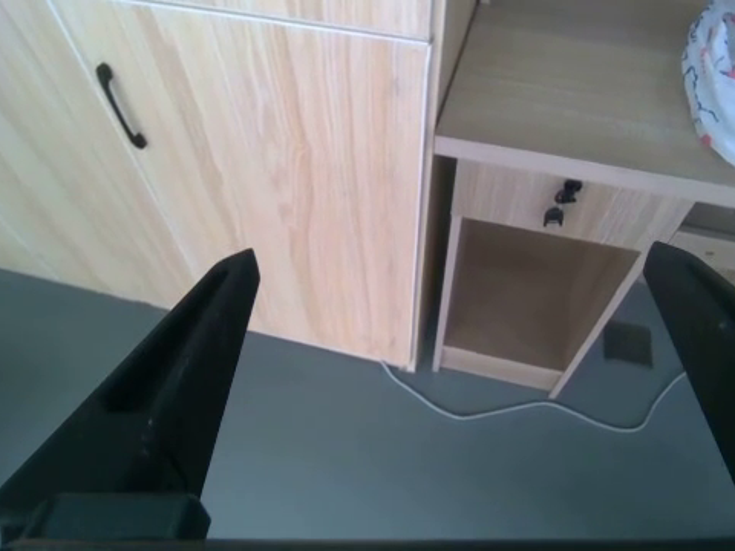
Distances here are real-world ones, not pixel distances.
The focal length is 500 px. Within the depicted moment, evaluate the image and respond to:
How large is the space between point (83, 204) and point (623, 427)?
3.682ft

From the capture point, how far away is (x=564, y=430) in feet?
3.368

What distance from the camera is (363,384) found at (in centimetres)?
111.0

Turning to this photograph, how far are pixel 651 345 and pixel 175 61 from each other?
3.581 feet

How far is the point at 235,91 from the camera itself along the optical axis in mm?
604

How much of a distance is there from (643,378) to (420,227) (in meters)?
0.721

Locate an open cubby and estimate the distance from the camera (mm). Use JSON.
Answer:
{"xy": [527, 291], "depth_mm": 1078}

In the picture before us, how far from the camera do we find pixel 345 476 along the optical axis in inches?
39.36

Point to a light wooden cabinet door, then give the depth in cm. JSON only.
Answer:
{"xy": [265, 153], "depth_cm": 66.7}

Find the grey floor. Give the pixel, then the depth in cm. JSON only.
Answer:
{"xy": [371, 444], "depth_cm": 103.3}

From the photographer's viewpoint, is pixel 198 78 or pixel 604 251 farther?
pixel 604 251

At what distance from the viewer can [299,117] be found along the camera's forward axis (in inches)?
23.86

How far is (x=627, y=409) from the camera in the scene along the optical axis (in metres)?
1.042

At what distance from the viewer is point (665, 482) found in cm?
96.1

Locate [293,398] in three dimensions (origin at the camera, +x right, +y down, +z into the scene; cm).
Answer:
(-15.9, 26.8, 110.1)

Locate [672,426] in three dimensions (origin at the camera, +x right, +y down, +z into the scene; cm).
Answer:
(64.7, 32.0, 101.6)

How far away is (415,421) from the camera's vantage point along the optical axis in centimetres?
105.5

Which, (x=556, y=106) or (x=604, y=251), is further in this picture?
(x=604, y=251)

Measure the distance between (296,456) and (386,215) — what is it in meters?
0.587

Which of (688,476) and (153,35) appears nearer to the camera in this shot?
(153,35)
